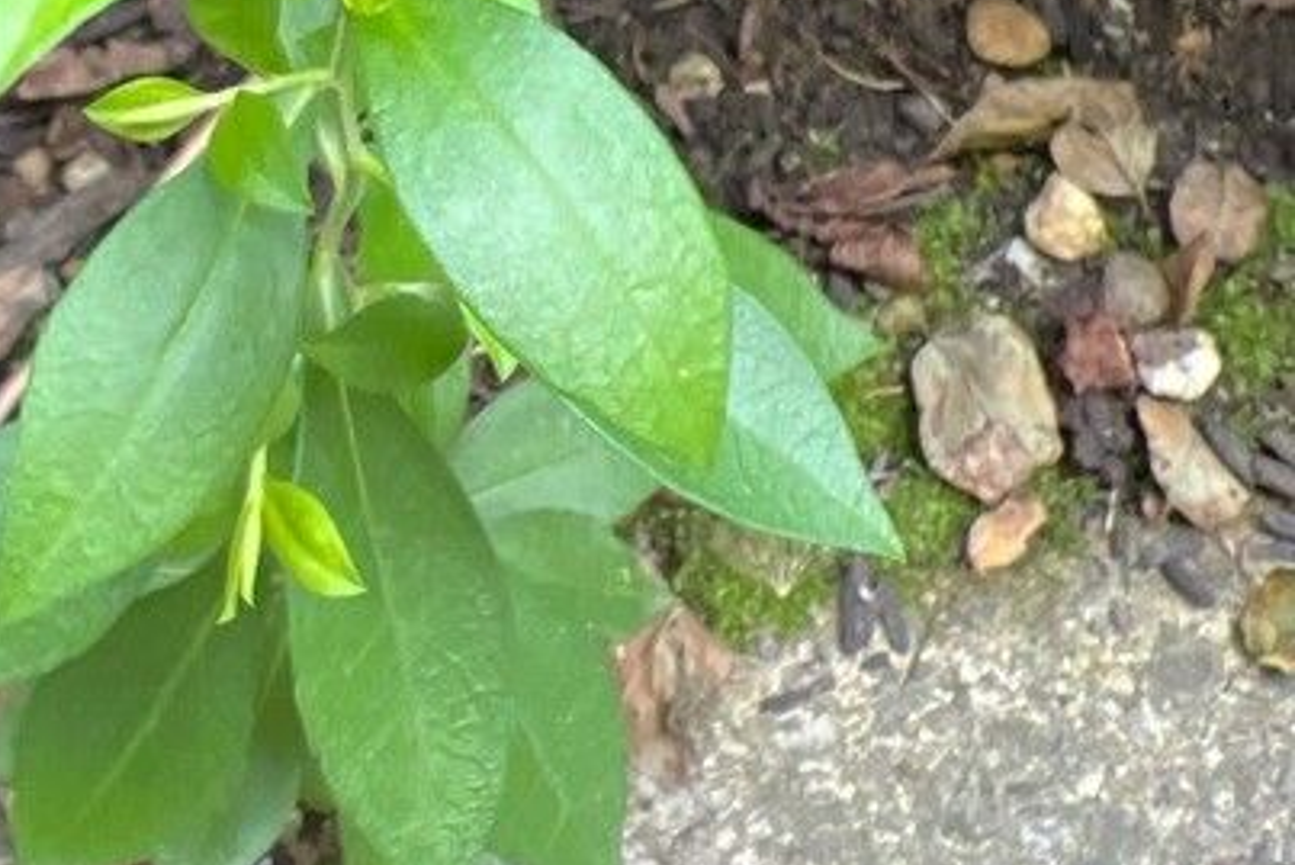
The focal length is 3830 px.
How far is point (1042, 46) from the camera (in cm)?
72.3
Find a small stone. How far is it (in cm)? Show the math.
Location: (984, 406)
Endpoints: (968, 323), (1000, 500)
Size in pixels = √((1000 - 968)² + (500 - 323)²) = 180 px
True size ≈ 3.3 cm
Depth = focal length × true size / size in pixels = 3830 × 3.3 / 180 = 70.2 cm
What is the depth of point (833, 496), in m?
0.55
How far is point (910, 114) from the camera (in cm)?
72.2
